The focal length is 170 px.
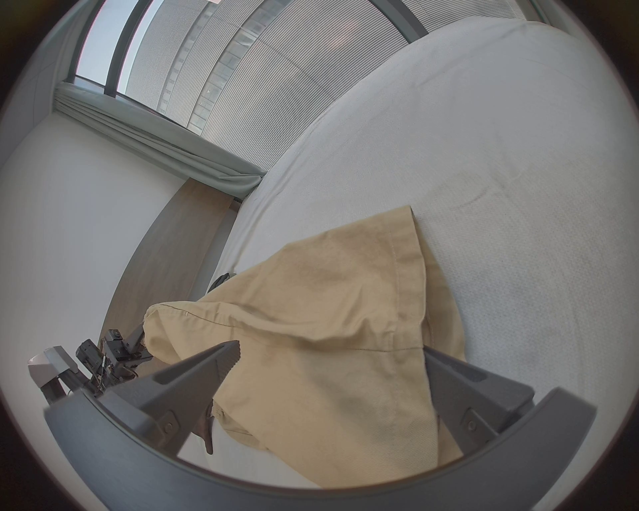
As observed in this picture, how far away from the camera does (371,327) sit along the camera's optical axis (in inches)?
3.74

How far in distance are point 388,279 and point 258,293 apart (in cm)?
13.6

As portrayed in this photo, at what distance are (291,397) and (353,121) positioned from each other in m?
0.522

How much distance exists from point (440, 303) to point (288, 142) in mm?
1241

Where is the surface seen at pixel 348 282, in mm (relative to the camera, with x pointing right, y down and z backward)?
(23, 19, -128)

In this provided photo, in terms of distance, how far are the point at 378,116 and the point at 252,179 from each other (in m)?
1.034

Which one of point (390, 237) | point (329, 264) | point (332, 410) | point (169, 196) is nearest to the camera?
point (332, 410)

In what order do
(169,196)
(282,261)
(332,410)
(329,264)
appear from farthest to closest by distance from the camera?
1. (169,196)
2. (282,261)
3. (329,264)
4. (332,410)

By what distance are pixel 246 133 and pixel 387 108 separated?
3.441 ft

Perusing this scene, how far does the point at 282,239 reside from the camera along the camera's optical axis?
34.0 centimetres

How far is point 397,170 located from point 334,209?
9.9 cm

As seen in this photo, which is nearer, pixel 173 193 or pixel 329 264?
pixel 329 264

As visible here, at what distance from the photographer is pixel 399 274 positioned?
0.341 feet

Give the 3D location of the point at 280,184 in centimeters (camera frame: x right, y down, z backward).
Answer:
(-13.5, -25.7, -58.5)

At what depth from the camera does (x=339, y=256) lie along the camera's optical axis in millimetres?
141

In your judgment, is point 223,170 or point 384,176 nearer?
point 384,176

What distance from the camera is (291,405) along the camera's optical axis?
0.338 feet

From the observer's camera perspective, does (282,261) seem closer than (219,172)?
Yes

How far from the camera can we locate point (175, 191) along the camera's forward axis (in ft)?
3.293

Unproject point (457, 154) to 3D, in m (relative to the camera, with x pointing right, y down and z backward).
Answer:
(0.132, -0.096, -0.121)

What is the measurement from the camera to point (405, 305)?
0.305 ft

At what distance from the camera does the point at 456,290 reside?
0.297ft

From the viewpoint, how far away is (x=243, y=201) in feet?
4.045
